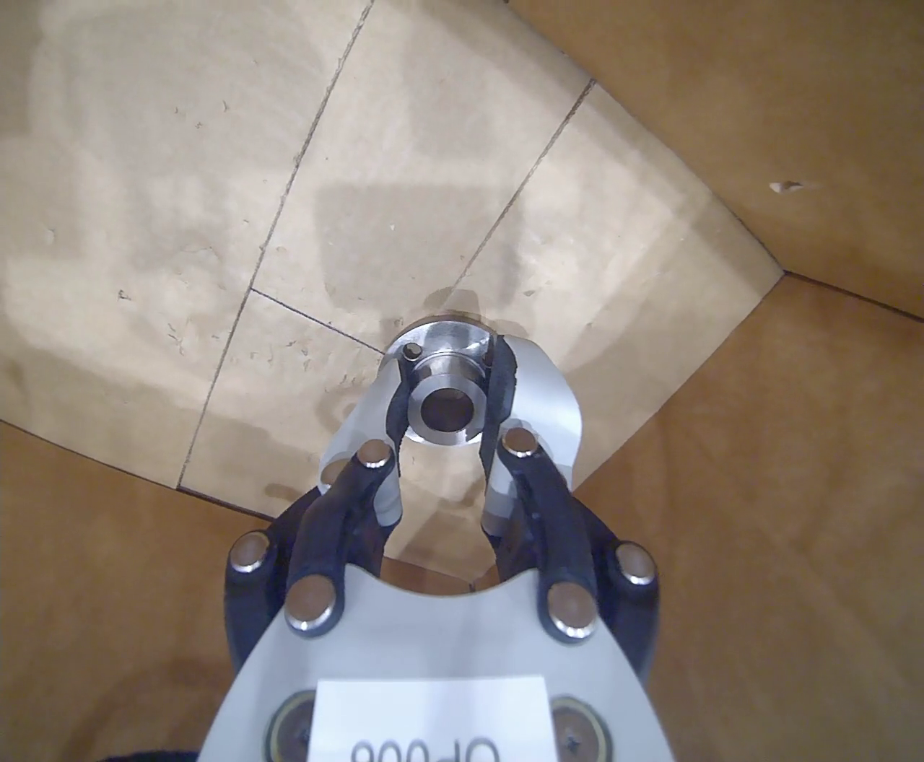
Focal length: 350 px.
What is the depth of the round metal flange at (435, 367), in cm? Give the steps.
True size ≈ 4.5 cm
Opposite edges: (427, 441), (442, 316)
Apparent size = √((442 − 427)² + (441 − 316)²) = 126 px
Distance from the camera = focal length × true size / apparent size = 350 × 4.5 / 126 = 12.5 cm
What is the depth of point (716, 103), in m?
0.074
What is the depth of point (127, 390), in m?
0.129
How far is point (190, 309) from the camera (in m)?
0.118
